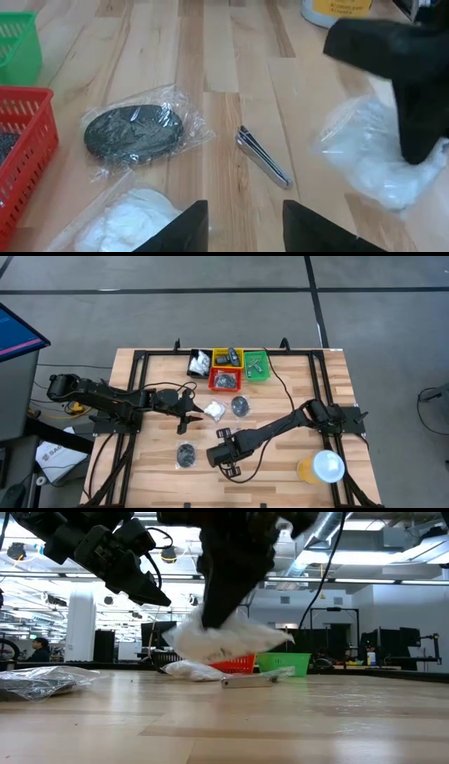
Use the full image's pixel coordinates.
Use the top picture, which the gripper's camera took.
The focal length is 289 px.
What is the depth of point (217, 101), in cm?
34.1
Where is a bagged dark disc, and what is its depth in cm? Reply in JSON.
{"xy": [134, 133], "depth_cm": 29.1}
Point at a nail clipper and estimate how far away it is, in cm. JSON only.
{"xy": [263, 159], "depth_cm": 27.6}
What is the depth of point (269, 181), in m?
0.273
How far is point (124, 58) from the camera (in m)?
0.388
